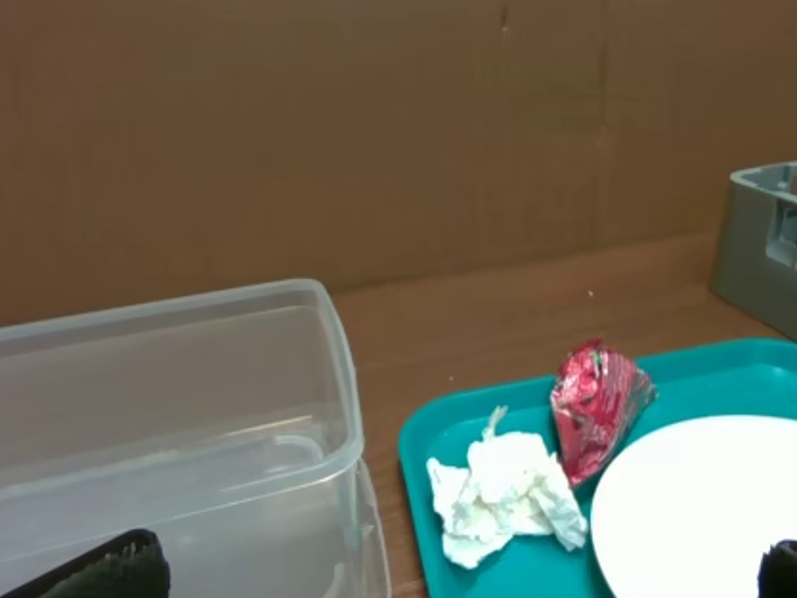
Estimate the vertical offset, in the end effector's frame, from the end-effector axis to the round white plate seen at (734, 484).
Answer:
Down by 5.6 inches.
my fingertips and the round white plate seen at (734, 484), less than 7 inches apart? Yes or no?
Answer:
No.
